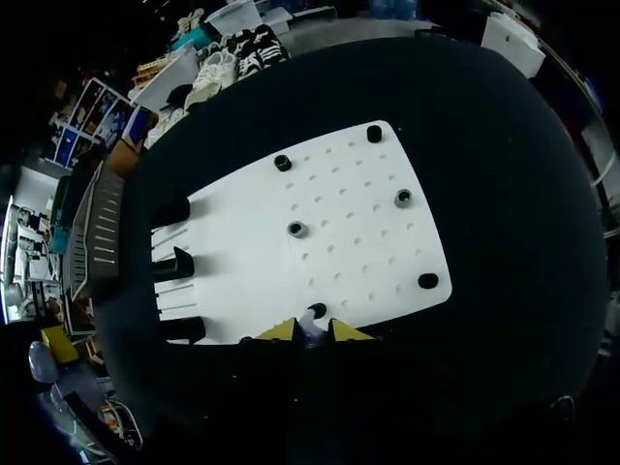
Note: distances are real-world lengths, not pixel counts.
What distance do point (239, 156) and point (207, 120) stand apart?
0.116 metres

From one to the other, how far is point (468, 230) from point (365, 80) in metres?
0.191

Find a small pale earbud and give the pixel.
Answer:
[307, 318]

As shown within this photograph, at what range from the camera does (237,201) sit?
174 mm

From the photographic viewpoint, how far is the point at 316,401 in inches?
5.51

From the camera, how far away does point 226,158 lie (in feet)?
0.653

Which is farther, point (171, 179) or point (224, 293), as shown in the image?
point (171, 179)

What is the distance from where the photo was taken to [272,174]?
169 millimetres

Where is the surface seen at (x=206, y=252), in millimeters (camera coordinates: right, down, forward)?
(-102, 9, 176)

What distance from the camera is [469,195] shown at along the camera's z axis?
0.436ft

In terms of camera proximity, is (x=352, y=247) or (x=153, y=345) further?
(x=153, y=345)

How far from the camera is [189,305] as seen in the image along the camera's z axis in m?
0.175

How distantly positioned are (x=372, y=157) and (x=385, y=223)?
0.183ft

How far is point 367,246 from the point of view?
142 mm

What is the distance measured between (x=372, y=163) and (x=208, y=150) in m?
0.194

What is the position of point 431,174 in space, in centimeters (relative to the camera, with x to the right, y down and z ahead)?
(9.8, -5.7, 14.4)

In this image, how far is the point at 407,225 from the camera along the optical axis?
13.7 cm

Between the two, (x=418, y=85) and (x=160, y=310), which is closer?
(x=418, y=85)
